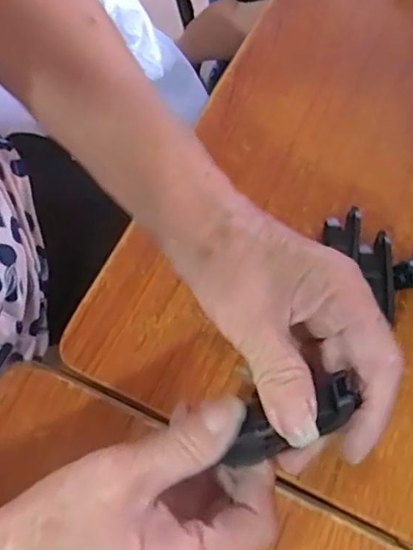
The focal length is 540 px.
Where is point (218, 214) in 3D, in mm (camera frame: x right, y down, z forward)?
(5, -26, 229)

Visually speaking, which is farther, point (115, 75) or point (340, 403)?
point (115, 75)

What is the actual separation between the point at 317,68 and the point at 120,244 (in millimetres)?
202

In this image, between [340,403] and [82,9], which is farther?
[82,9]

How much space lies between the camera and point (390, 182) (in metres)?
0.362

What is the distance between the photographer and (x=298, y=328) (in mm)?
251

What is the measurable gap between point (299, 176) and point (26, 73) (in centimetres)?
18.0

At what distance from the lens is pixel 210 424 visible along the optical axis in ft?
0.766

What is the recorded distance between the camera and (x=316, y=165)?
1.202 ft

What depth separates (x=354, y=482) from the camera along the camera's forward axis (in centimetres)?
30.8

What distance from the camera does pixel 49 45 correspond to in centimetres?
28.5

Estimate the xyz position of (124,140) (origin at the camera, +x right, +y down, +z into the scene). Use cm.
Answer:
(-3.9, -6.6, 26.3)

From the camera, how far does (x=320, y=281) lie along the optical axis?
224mm

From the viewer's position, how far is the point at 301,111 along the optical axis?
38.2cm

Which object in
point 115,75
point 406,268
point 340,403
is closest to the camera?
point 340,403

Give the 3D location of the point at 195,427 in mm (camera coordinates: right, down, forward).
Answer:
(-3, 61, 233)

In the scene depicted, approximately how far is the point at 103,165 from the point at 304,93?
181 millimetres

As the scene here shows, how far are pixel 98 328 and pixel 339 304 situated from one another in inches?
6.70

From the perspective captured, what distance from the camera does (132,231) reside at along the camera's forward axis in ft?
1.162

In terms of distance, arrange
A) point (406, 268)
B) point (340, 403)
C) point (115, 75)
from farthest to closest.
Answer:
point (406, 268) → point (115, 75) → point (340, 403)

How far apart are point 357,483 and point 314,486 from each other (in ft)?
0.078

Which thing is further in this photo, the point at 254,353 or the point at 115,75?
the point at 115,75

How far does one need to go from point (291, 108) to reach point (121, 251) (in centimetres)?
16.0
